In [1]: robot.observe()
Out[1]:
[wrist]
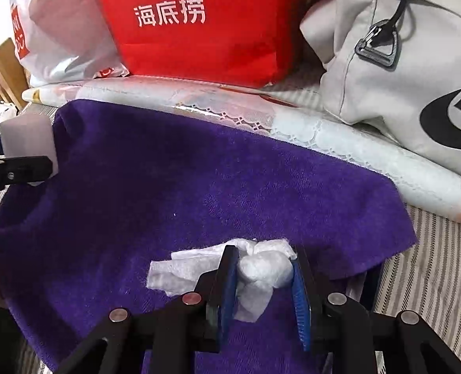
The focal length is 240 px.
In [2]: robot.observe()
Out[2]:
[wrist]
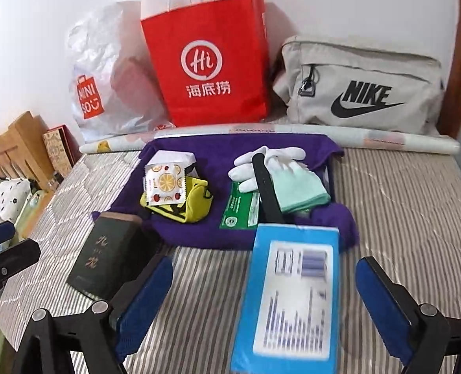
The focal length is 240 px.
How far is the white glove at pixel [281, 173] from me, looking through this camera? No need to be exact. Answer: 13 inches
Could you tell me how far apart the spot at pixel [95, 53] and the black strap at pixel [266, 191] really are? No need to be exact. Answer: 18 inches
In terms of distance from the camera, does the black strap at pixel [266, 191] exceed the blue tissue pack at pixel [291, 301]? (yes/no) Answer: Yes
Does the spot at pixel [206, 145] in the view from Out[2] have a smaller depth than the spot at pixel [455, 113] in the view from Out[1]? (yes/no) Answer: No
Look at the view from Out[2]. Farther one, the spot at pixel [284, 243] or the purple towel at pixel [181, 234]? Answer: The purple towel at pixel [181, 234]
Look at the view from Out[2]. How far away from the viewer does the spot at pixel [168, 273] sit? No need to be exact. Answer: 4 inches
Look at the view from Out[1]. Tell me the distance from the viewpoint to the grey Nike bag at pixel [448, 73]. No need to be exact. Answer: 4 inches
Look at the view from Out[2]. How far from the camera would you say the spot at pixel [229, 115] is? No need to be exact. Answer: 20 inches
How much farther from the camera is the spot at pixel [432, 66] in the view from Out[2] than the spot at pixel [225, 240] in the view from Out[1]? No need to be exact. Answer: 6 inches
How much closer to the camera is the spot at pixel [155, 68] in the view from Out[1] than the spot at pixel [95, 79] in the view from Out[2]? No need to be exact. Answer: 6 inches
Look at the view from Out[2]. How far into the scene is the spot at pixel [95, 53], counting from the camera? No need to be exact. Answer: 16 inches
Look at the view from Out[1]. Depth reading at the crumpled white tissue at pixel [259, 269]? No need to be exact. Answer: 4 inches
